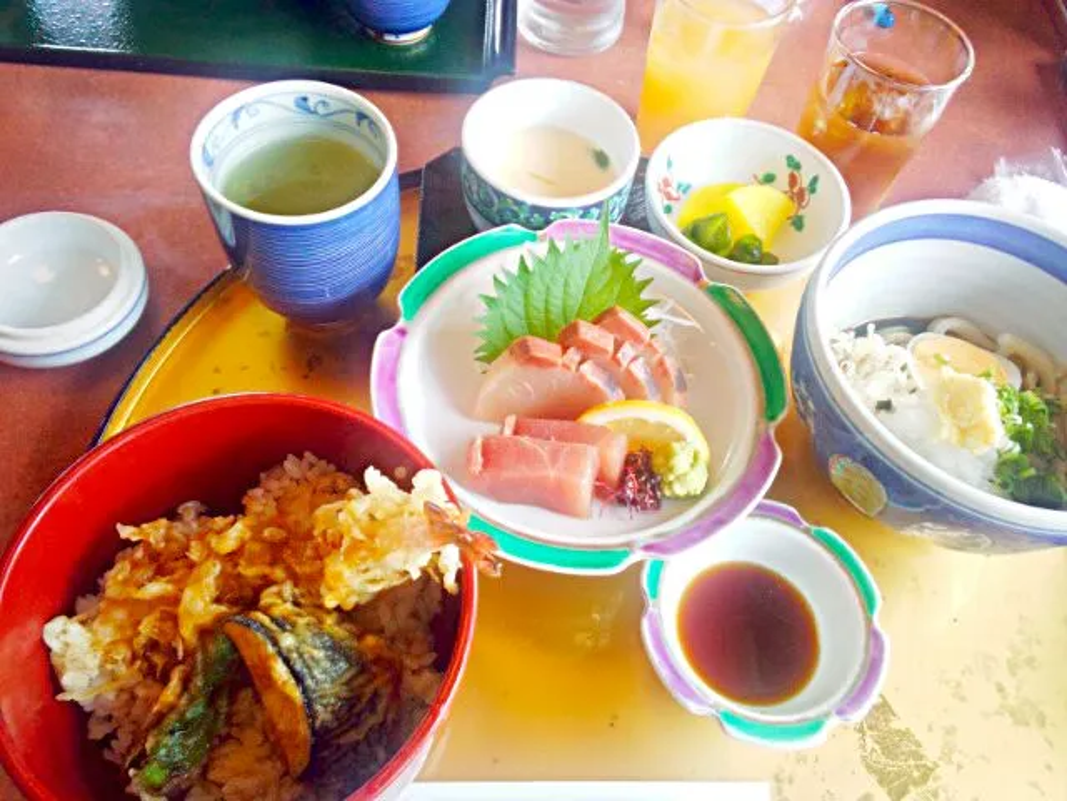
What distance separates the small soy sauce dish at 767,629 from the blue ceramic teacup at 312,241?
Options: 22 centimeters | 37 centimeters

22 centimeters

So how far is the sashimi plate at 704,354 from point 454,424?
Options: 21 centimeters | 86 centimeters | 11 centimeters | 43 centimeters

11 centimeters

Identify whichever of point 951,134 and the small soy sauce dish lies farther from the camera.
Options: the small soy sauce dish | point 951,134

point 951,134

Given 70 centimeters, is the blue ceramic teacup at 312,241 nearer the camera than that?
Options: Yes | No

Yes

